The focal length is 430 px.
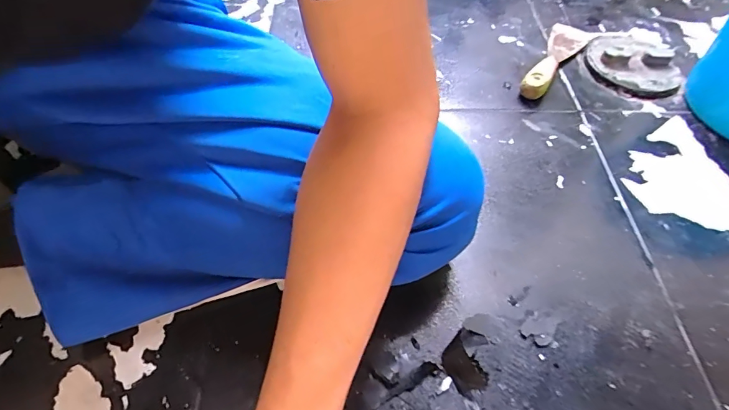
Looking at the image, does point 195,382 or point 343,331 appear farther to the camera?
point 195,382

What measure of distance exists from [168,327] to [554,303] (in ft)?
1.124

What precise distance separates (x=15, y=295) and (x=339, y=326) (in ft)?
1.062

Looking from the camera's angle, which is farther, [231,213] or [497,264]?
[497,264]

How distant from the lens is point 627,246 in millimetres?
435

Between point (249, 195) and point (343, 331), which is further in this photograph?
point (249, 195)

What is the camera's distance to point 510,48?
2.239 feet

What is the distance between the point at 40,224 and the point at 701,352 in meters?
0.577

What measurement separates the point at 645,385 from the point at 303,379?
0.292m

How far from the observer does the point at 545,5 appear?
771mm

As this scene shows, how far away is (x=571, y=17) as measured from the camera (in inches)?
28.15

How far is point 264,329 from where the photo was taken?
1.209 ft

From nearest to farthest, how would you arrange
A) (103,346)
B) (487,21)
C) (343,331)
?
(343,331), (103,346), (487,21)

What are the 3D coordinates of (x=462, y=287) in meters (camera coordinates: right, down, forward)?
(0.092, 0.078, 0.400)

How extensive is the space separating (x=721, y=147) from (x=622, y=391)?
0.359 meters

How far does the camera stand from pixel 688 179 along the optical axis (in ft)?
1.806

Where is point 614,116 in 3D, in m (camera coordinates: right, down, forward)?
(0.330, -0.118, 0.564)

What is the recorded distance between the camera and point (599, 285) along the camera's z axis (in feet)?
1.326

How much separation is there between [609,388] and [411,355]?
0.164 metres

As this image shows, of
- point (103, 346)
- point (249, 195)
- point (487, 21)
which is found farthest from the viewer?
point (487, 21)

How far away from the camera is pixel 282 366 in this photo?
24.8cm

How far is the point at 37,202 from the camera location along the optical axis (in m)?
0.364

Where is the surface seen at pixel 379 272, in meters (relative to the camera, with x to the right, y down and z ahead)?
(0.009, 0.040, 0.256)
